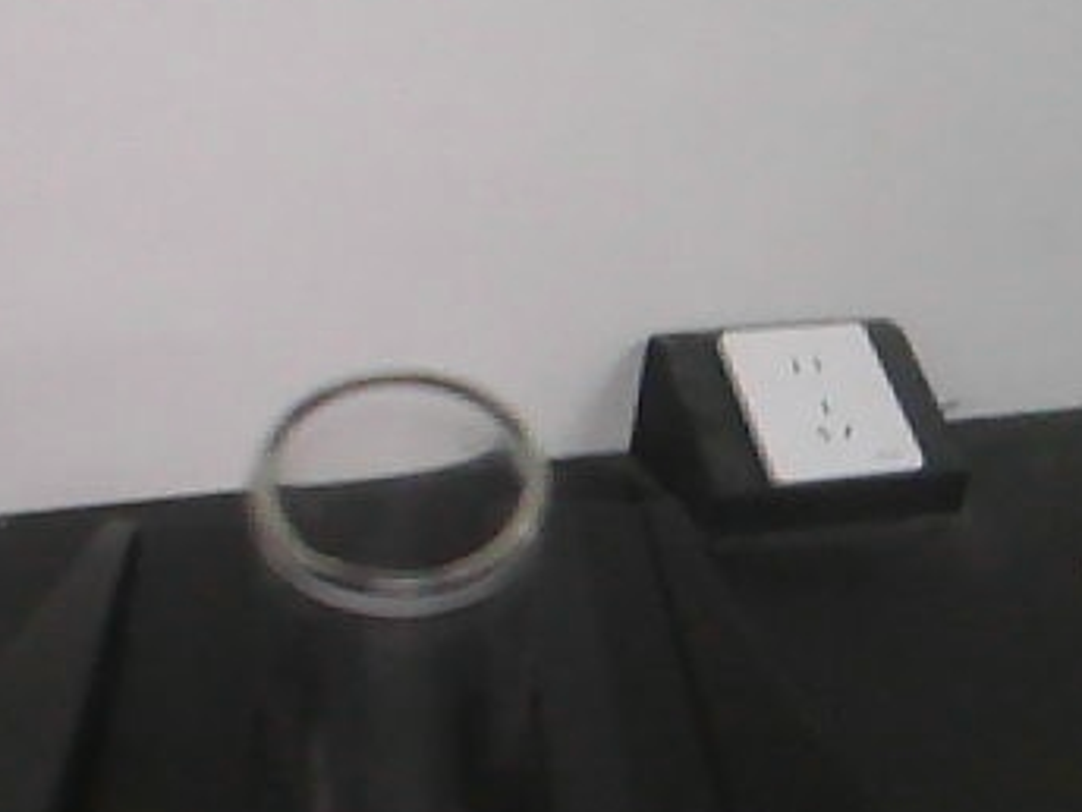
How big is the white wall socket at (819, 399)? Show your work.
Actual span ≈ 8.4 cm
Endpoints: (791, 327), (849, 477)
Span in pixels = √((849 − 791)² + (477 − 327)²) = 161 px
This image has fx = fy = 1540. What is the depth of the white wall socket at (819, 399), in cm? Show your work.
Distance = focal length × actual span ÷ span in pixels = 1540 × 8.4 ÷ 161 = 80.3 cm
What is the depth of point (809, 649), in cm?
67.5
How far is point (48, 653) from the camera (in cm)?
9.8
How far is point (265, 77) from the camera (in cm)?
68.7
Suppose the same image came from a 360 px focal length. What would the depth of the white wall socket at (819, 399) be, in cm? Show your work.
Distance = focal length × actual span ÷ span in pixels = 360 × 8.4 ÷ 161 = 18.8 cm
